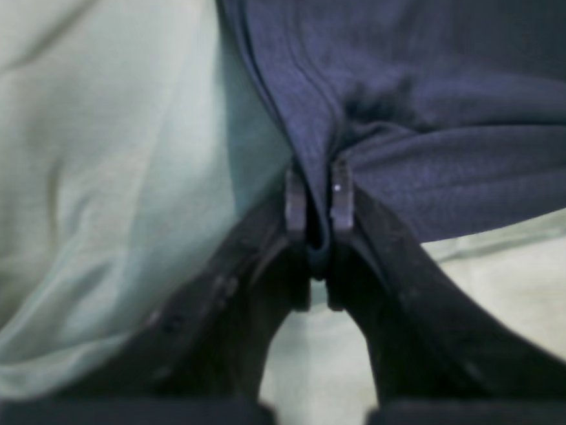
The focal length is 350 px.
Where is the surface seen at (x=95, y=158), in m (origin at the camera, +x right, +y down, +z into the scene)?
(-0.080, -0.023, 0.161)

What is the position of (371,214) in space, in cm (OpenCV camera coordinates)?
(2.3, 0.1, 9.0)

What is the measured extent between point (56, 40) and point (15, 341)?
126 millimetres

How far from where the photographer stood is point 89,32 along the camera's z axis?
163mm

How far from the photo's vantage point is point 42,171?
0.157 meters

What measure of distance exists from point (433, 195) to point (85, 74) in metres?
0.170

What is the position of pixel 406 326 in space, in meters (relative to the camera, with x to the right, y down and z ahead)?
(0.023, 0.021, 0.063)

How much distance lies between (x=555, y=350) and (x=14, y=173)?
0.969 ft

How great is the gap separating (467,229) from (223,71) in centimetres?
15.0

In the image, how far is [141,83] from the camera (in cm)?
16.5

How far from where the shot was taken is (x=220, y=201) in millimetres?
169

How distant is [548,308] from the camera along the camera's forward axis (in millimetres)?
197

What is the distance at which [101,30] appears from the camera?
164 mm

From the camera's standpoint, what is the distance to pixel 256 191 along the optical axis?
17.1 centimetres

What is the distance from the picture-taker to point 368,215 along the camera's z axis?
0.090m

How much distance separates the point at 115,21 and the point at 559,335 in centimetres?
29.4

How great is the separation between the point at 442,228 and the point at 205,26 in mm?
154

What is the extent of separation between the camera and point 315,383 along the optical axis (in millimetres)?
172
